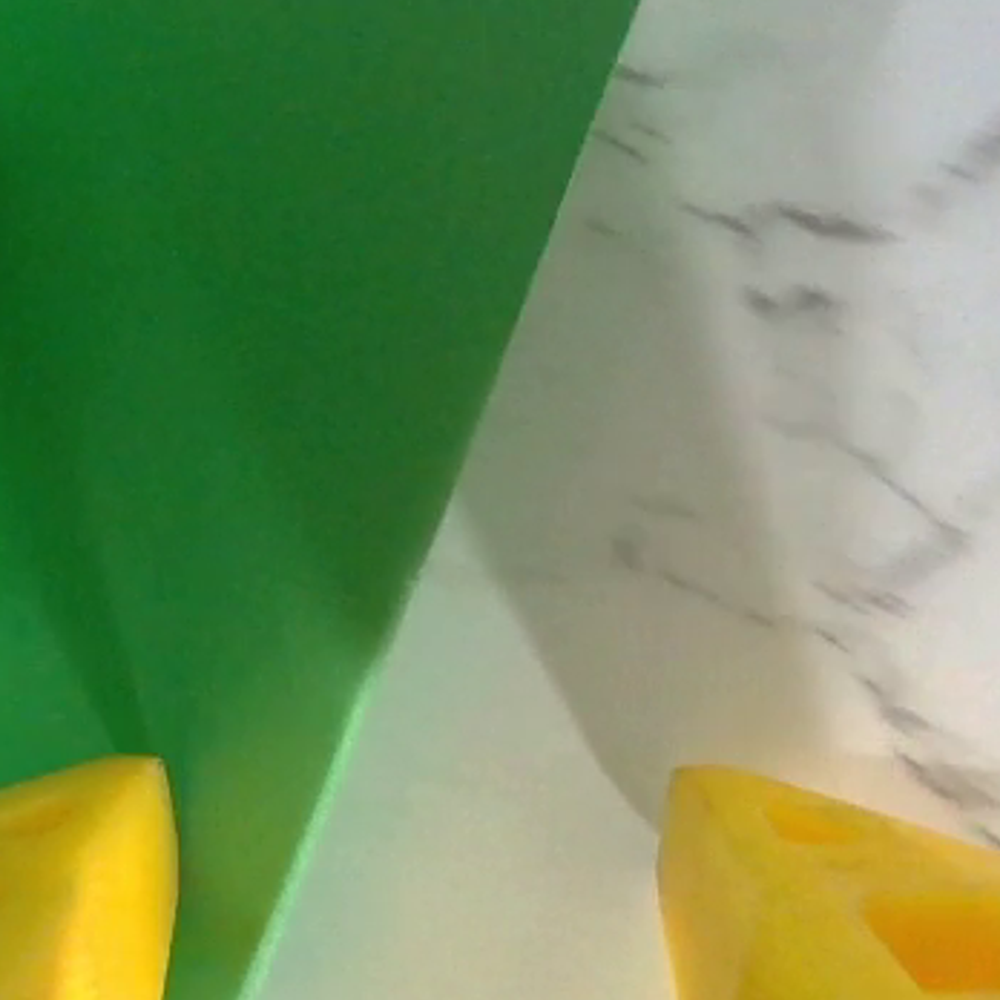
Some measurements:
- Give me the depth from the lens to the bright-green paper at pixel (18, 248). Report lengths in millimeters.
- 112 mm.
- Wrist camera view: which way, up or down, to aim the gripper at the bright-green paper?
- Up.
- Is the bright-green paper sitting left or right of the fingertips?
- Left.
